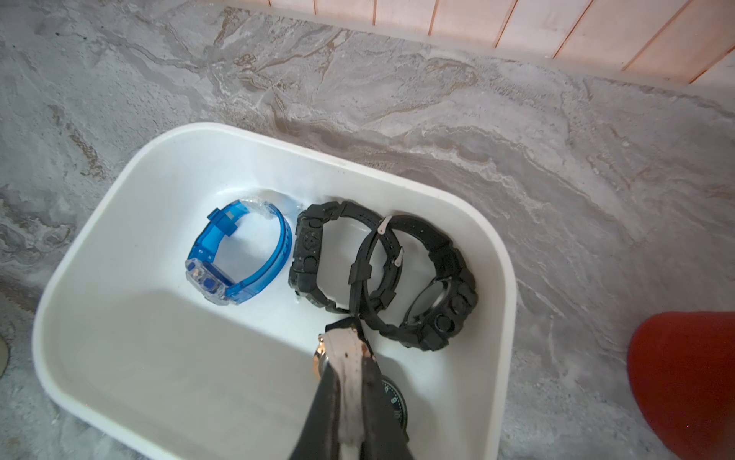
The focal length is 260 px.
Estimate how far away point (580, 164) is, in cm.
22.9
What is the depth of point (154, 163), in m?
0.175
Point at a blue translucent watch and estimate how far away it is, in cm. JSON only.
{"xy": [220, 289], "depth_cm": 16.9}
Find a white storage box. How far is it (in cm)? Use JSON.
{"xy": [190, 376], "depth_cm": 16.6}
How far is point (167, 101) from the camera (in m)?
0.280
